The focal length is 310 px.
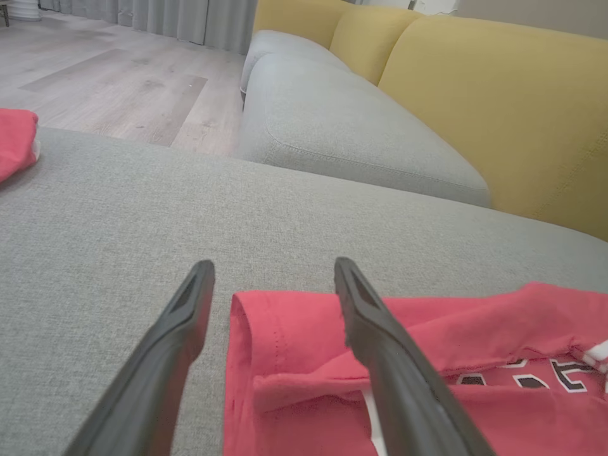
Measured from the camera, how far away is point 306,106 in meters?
0.759

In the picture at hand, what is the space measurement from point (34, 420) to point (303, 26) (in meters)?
2.959

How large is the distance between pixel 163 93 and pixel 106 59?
68.8 cm

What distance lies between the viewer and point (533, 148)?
72.7 cm

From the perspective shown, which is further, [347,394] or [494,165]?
[494,165]

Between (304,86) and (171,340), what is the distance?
96.9cm

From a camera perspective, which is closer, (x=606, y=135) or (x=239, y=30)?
(x=606, y=135)

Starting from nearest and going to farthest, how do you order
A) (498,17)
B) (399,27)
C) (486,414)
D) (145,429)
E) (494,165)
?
(145,429) → (486,414) → (494,165) → (498,17) → (399,27)

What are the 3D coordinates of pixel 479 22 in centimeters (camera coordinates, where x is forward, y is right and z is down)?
(108.0, 57.9, -68.2)

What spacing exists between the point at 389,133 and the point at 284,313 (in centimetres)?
67.3

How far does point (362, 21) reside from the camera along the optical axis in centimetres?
193.5

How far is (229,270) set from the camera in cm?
22.4

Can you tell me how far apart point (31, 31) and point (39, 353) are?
10.124 ft

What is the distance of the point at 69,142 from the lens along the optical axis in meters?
0.323

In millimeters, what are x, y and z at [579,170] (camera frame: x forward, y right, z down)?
(654, 549, -115)

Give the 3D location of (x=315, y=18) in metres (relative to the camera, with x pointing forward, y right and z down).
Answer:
(2.506, 0.084, -1.667)

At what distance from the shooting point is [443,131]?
103.0cm

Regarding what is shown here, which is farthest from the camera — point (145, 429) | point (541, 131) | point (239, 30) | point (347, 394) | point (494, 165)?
point (239, 30)

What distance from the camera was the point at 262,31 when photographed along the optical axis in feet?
7.586

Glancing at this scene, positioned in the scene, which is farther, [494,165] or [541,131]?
[494,165]

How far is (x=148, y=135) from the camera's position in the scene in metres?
1.214

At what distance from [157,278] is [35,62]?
2.159 meters

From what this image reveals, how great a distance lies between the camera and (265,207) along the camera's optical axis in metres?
0.306
